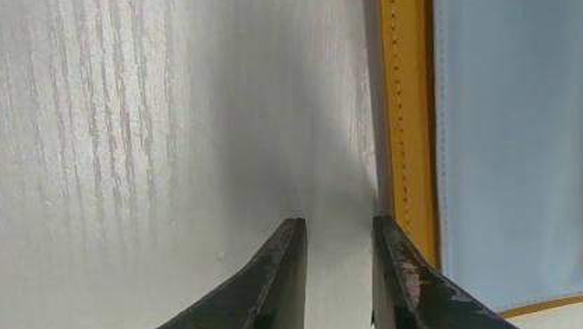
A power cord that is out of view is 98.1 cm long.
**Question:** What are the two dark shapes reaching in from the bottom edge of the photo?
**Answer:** They are the gripper's two fingers.

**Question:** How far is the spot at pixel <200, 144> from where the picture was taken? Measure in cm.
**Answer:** 14.3 centimetres

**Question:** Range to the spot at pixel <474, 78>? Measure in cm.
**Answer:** 13.7 centimetres

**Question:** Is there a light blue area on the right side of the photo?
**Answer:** Yes, there is a light blue area on the right side.

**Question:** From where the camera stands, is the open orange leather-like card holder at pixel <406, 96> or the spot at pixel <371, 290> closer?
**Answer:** the open orange leather-like card holder at pixel <406, 96>

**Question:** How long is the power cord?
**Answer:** 98.1 cm

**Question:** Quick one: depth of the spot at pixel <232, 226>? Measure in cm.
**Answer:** 15.1 centimetres

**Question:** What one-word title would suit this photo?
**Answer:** Gripping

